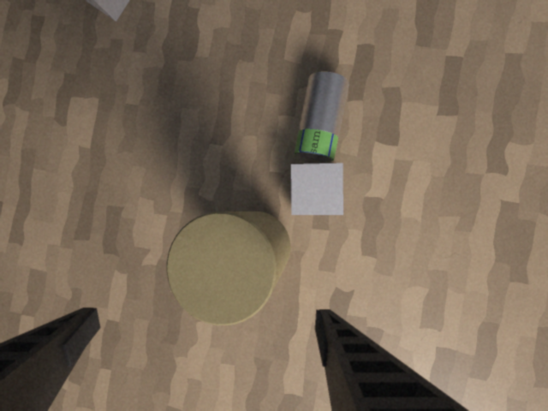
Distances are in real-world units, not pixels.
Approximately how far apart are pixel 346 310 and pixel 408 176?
9.8cm

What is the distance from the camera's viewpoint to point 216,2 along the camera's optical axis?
21.7 cm

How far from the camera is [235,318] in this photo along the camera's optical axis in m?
0.13

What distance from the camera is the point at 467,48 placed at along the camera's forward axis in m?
0.19

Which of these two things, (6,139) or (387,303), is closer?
(387,303)

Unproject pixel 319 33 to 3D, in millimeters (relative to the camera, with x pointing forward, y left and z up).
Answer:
(206, -32, 119)

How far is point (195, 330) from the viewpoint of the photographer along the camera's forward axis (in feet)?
0.70

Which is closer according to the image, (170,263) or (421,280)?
(170,263)

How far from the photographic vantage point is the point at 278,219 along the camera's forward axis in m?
0.21

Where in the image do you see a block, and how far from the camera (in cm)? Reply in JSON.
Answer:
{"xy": [317, 189], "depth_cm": 17.5}

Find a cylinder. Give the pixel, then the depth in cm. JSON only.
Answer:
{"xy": [227, 265], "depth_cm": 12.8}

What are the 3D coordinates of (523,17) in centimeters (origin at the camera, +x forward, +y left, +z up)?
(19.0, -15.9, 12.0)

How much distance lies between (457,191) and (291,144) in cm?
11.3

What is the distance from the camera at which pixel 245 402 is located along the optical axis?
0.21 meters

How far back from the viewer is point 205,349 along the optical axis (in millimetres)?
213

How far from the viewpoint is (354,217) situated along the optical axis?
0.20 meters

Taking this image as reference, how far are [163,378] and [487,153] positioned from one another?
271 millimetres

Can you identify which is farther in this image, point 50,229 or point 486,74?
point 50,229

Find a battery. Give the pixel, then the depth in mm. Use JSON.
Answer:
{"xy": [322, 116], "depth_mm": 179}

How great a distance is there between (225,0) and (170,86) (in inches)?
2.90
